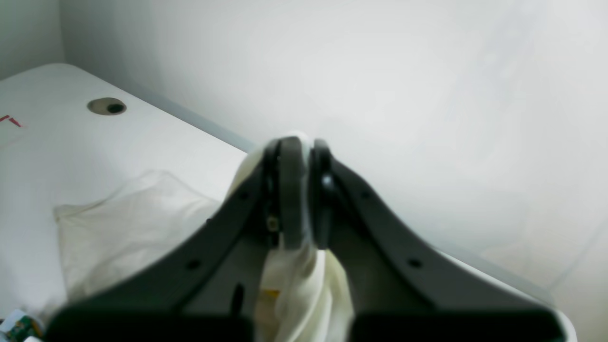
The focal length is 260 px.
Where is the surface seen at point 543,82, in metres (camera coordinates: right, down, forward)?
(0.424, -0.158, 0.457)

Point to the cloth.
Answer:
(295,280)

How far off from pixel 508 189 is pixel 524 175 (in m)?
0.04

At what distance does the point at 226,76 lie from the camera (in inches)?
26.53

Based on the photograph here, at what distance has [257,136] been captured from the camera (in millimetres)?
721

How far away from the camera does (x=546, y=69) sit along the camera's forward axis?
44.8cm

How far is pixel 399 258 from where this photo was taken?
6.0 centimetres

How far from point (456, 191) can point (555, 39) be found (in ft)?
1.07

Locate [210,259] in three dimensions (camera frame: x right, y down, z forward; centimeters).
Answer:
(-2.2, 2.0, 6.0)

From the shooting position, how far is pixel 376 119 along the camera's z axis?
58.6 centimetres

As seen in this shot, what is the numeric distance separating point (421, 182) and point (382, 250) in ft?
1.99

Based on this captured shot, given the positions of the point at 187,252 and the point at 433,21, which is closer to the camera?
the point at 187,252

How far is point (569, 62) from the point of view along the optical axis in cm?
43.3

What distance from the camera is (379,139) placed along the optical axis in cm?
60.4

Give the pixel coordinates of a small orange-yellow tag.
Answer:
(271, 293)

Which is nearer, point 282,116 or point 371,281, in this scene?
point 371,281

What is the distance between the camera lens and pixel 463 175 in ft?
1.89

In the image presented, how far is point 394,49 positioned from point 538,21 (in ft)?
0.76

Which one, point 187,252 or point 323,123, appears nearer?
point 187,252
